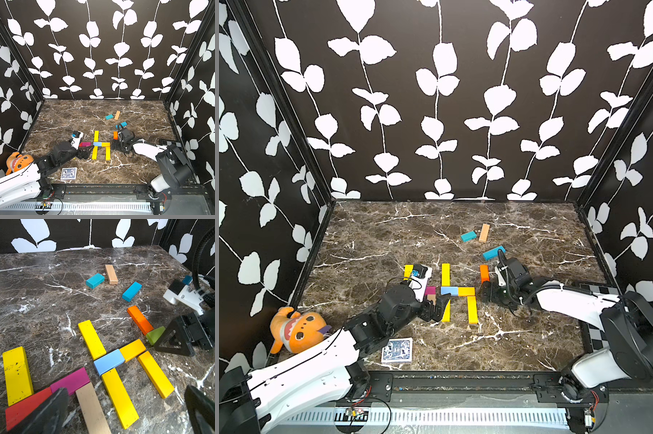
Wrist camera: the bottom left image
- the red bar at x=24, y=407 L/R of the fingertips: left
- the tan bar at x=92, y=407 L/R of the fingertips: left
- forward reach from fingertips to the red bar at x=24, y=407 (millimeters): 47
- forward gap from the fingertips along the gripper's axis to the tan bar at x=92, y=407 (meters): 0.058
